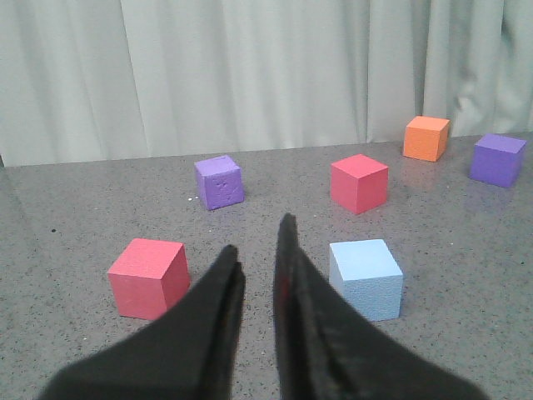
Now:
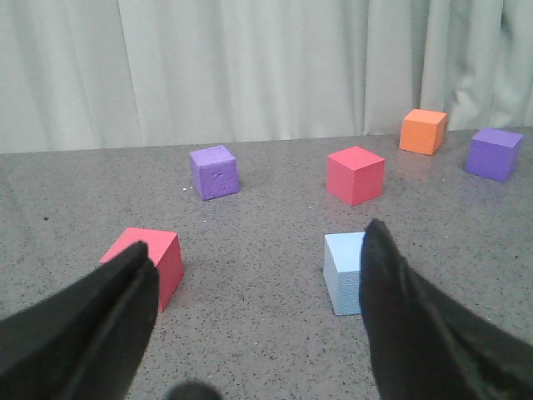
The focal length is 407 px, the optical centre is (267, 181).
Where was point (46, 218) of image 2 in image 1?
[53, 230]
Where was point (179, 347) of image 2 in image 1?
hidden
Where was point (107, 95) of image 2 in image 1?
[112, 107]
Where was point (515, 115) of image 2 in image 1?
[518, 121]
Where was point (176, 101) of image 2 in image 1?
[181, 112]
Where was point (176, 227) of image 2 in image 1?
[182, 237]
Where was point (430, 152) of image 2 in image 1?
[433, 158]
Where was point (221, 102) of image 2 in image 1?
[225, 113]
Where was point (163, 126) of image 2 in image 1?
[168, 137]
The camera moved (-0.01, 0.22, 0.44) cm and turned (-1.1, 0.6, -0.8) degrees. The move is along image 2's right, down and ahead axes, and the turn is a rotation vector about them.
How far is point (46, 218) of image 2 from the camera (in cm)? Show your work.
In image 1: (53, 230)
Lens distortion: small
Without the rotation = (53, 230) rotated by (1.1, -0.6, 0.8) degrees = (47, 219)
Shift in x = 47 − 46 = 1 px, too small to triangulate
Depth by eye ≈ 60.5 cm
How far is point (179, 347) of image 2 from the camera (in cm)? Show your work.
In image 1: hidden, so can't triangulate
Depth by eye ≈ 39.5 cm
